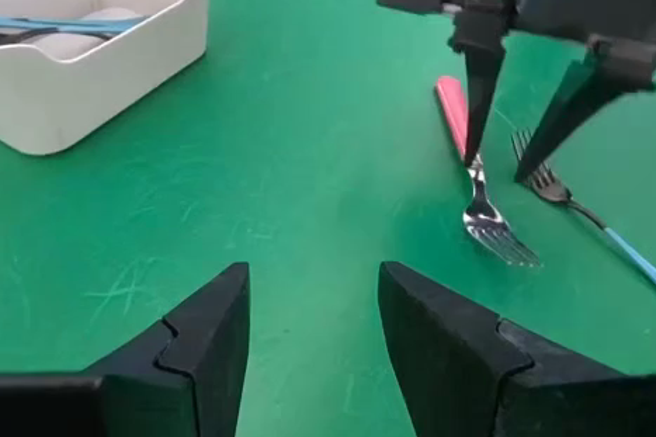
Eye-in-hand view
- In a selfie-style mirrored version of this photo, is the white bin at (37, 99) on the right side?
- yes
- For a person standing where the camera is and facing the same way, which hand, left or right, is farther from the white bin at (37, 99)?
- right
